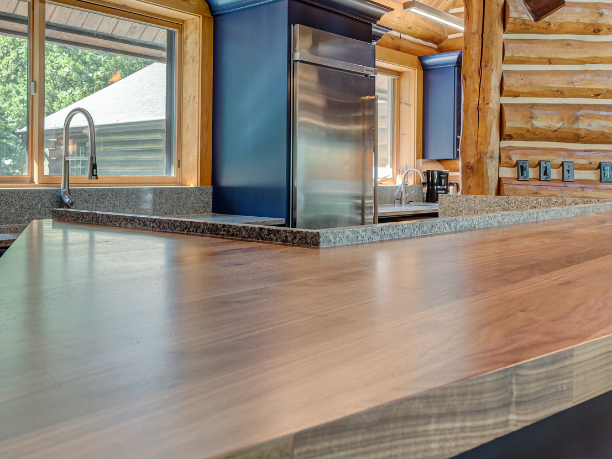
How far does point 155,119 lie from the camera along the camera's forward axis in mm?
4338

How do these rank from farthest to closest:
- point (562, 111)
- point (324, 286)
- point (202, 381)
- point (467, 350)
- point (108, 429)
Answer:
point (562, 111) > point (324, 286) > point (467, 350) > point (202, 381) > point (108, 429)

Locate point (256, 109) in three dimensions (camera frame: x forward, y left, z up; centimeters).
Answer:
(430, 36, 84)

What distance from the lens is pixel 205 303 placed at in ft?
2.20

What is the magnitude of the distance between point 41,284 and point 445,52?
699 centimetres

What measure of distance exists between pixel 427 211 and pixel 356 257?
445 cm

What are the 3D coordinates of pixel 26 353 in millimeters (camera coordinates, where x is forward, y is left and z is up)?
(443, 204, -90)

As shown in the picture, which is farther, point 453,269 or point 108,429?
point 453,269

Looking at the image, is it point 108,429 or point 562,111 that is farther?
point 562,111

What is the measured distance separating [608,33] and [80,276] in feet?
13.2

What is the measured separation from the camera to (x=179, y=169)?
14.6 feet

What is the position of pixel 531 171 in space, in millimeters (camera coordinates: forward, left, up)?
(4107, -1361, 381)

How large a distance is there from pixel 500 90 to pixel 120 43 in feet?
8.11

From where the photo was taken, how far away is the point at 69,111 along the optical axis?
3.03 metres

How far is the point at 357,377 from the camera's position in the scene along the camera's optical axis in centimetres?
41

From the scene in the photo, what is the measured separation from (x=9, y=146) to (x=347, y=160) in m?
2.41

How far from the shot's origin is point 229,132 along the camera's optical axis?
4.44 m

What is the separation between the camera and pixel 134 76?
4173 mm

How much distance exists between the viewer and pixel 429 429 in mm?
392

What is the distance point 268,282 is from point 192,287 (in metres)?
0.10

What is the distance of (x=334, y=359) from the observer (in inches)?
18.0

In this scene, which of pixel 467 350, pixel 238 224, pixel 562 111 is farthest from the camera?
pixel 562 111

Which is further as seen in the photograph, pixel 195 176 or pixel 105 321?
pixel 195 176
